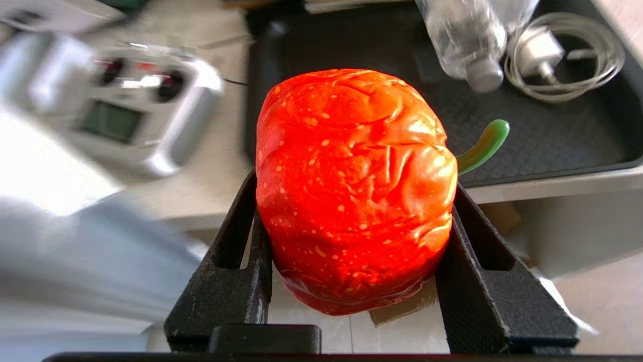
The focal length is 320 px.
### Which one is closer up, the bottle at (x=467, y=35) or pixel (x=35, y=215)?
Of the bottle at (x=467, y=35) and pixel (x=35, y=215), the camera is closer to pixel (x=35, y=215).

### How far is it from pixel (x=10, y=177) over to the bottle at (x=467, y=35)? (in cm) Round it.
Pixel (x=10, y=177) and the bottle at (x=467, y=35) sit about 38 cm from each other.

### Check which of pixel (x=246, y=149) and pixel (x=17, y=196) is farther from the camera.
In terms of distance to the camera, between pixel (x=246, y=149) and pixel (x=17, y=196) the larger belongs to pixel (x=246, y=149).

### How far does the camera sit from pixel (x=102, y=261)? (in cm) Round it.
The picture puts pixel (x=102, y=261) at a depth of 24 cm.

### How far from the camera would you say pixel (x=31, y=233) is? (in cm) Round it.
The depth at pixel (x=31, y=233) is 18 cm.

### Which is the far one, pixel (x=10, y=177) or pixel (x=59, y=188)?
Looking at pixel (x=10, y=177) and pixel (x=59, y=188), the one further back is pixel (x=59, y=188).

